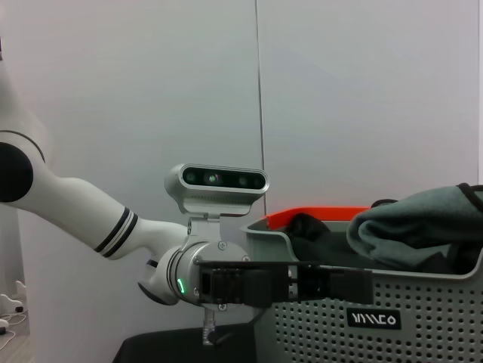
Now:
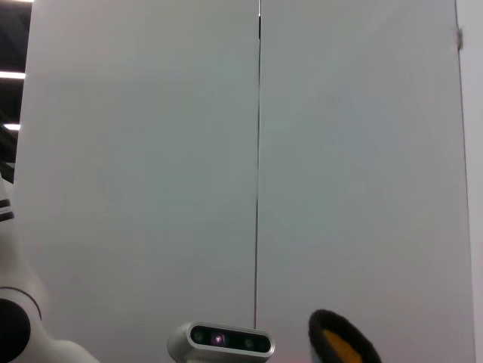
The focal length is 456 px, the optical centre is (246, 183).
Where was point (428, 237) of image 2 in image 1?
[434, 72]
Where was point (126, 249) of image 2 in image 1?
[128, 104]
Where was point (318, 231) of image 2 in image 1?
[322, 74]
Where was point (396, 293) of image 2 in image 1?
[400, 130]
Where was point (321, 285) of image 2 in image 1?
[325, 128]
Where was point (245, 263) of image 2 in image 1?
[249, 111]
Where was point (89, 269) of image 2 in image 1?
[94, 126]
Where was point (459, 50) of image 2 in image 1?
out of view
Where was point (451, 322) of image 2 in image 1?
[454, 154]
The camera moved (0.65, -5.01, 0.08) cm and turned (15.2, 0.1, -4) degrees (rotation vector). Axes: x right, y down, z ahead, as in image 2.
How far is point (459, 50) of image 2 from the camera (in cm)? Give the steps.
In image 1: out of view, so can't triangulate
Estimated depth ≈ 91.1 cm
